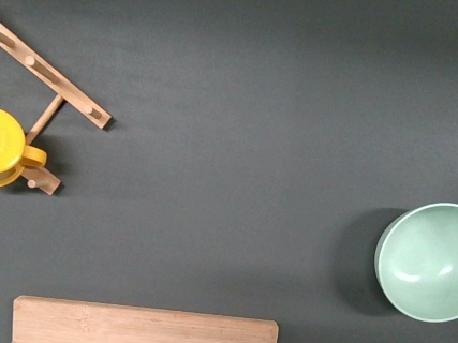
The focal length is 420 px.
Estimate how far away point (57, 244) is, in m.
0.518
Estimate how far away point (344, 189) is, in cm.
50.2
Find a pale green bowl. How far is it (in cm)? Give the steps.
Position in the image: (438, 256)
Opposite edges: (421, 208), (457, 317)
Span in the image = √((457 − 421)² + (317 − 208)²) = 115 px
Physical span ≈ 13.0 cm
Distance = focal length × physical span / span in the image = 420 × 13.0 / 115 = 47.5 cm
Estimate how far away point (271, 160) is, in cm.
49.9
